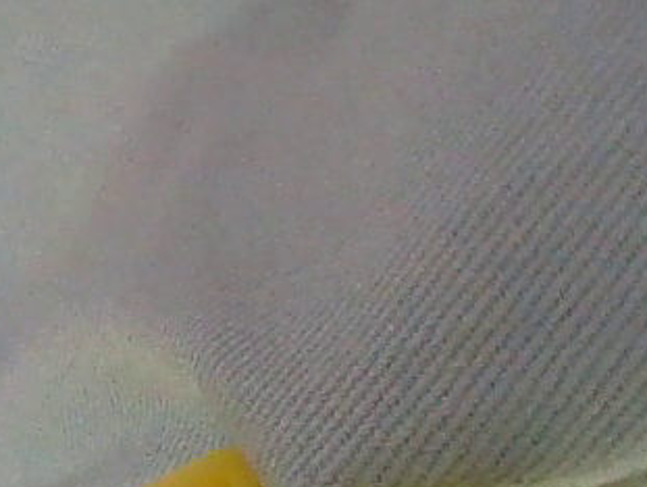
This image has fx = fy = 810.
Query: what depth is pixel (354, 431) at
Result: The camera is 8.1 centimeters from pixel (354, 431).
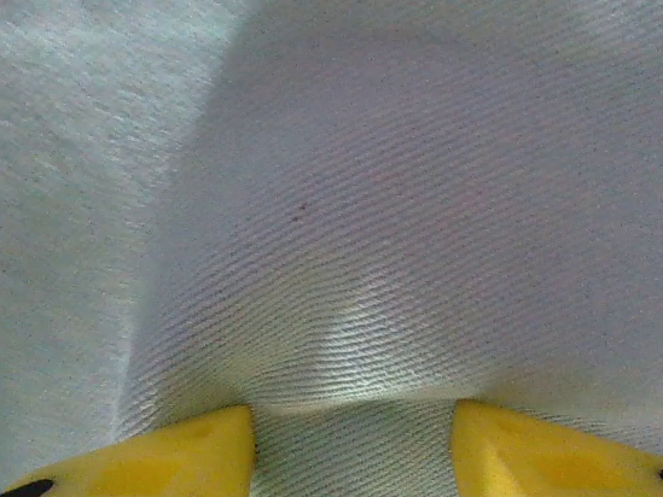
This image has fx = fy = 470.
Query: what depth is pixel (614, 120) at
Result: The camera is 7.5 centimeters from pixel (614, 120).
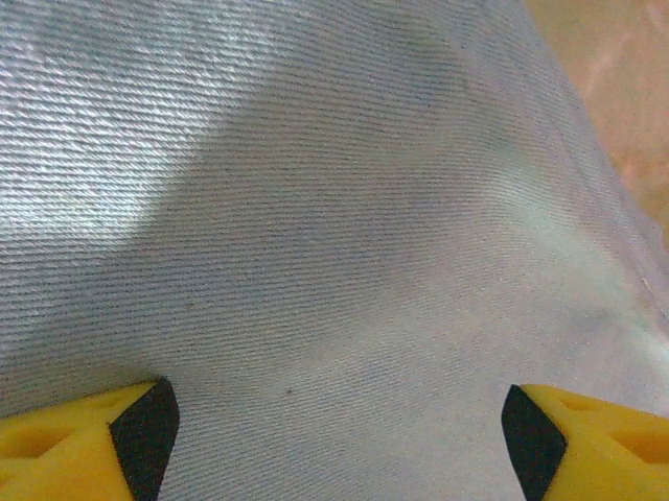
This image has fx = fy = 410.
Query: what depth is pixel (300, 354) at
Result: The camera is 11.2 centimeters from pixel (300, 354).
